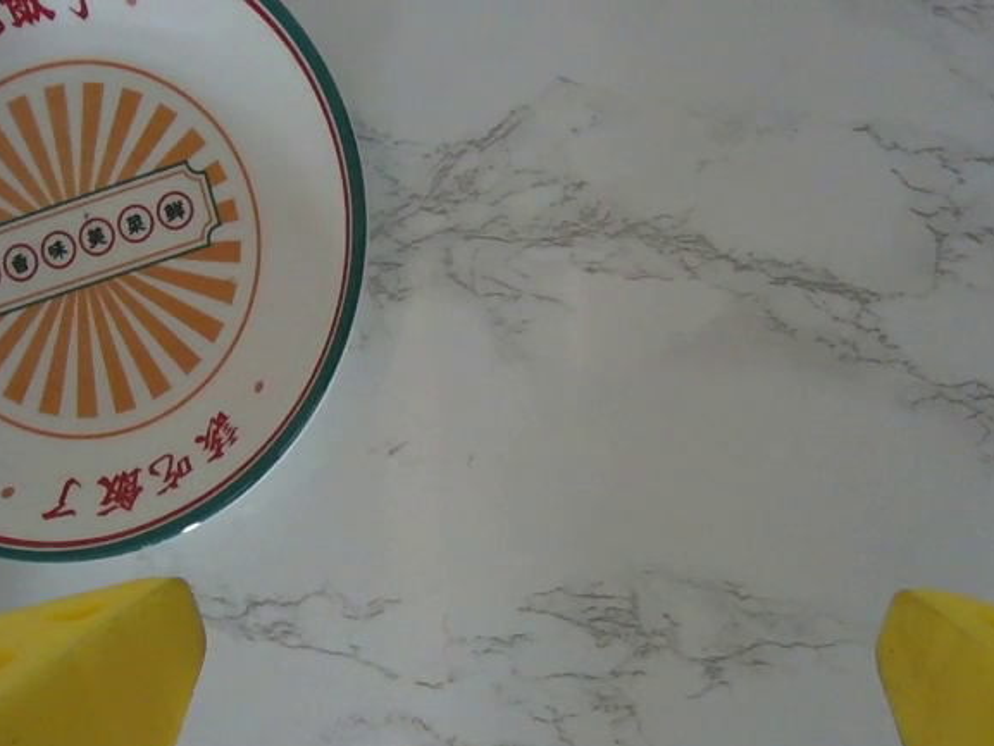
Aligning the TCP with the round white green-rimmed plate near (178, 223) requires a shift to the left.
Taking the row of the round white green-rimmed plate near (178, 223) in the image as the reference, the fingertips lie below it.
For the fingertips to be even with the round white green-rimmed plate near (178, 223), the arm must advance 15.3 centimetres.
